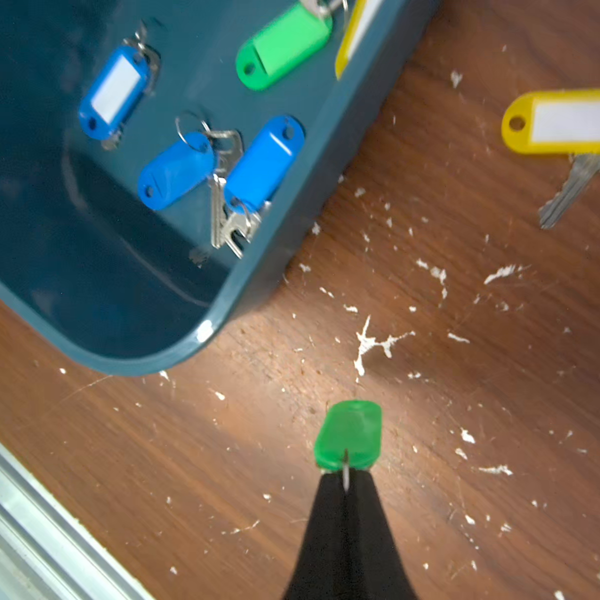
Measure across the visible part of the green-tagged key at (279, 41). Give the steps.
Real size ~ 2.2 cm
Endpoints: (267, 25), (298, 64)
Apparent size = sqrt((298 - 267)**2 + (64 - 25)**2) = 50 px
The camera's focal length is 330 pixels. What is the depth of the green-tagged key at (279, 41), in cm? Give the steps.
Distance from the camera = focal length * real size / apparent size = 330 * 2.2 / 50 = 14.5 cm
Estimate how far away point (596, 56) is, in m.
0.138
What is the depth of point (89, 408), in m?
0.205
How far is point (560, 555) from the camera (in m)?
0.152
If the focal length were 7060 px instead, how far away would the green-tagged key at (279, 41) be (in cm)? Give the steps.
Distance from the camera = focal length * real size / apparent size = 7060 * 2.2 / 50 = 310.6 cm
